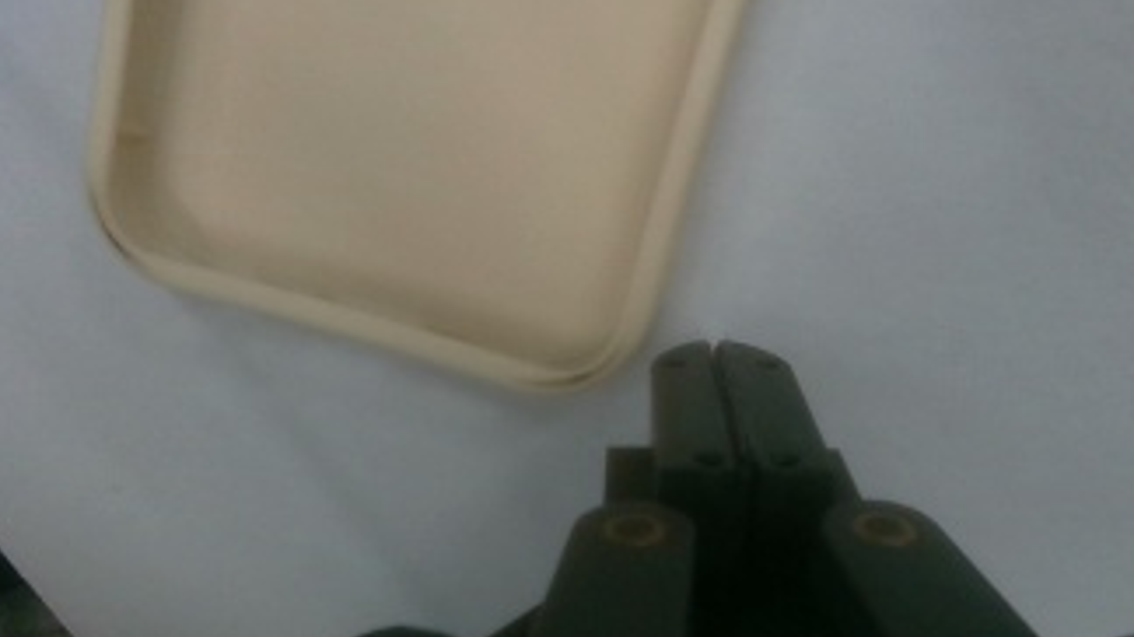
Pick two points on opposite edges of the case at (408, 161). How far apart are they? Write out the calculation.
True span ≈ 9.2 cm
Edge pixels: (92, 161), (694, 161)
Apparent span = 694 - 92 = 602 px
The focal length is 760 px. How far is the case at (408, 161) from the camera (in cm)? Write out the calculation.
Distance from the camera = focal length · true span / apparent span = 760 · 9.2 / 602 = 11.6 cm
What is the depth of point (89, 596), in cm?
13.1
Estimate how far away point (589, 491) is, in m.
0.12
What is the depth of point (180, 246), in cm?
11.9
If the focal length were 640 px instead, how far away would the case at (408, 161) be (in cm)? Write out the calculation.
Distance from the camera = focal length · true span / apparent span = 640 · 9.2 / 602 = 9.8 cm
